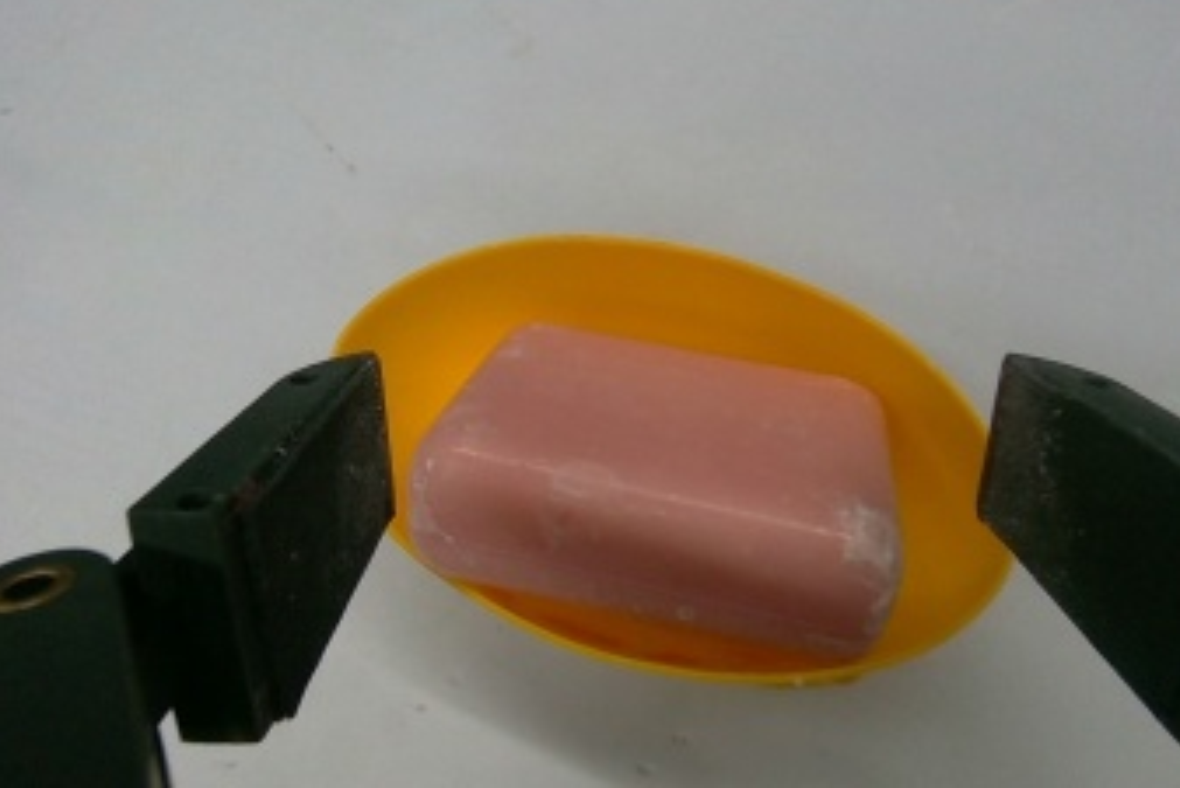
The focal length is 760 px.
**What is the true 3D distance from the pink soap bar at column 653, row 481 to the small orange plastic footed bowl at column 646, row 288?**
2.1 inches.

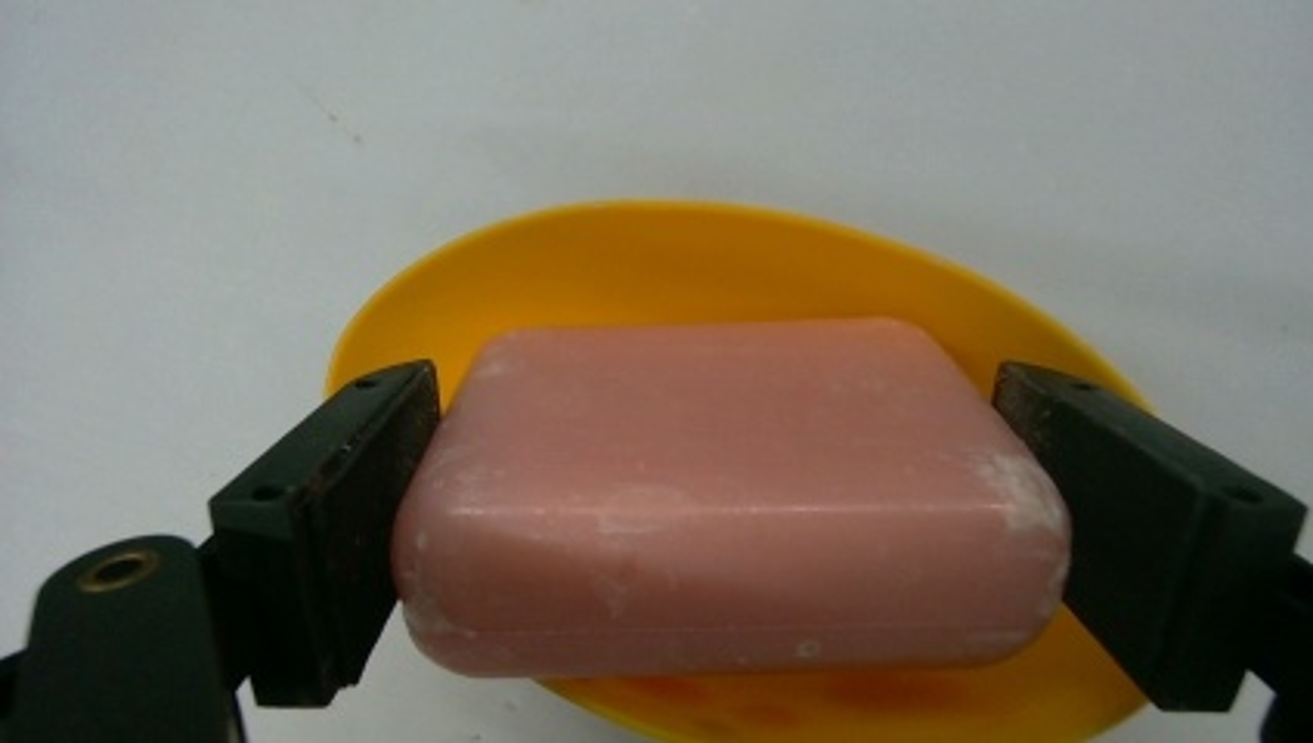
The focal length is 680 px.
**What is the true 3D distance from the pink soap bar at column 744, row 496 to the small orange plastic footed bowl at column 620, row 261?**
2.4 inches.

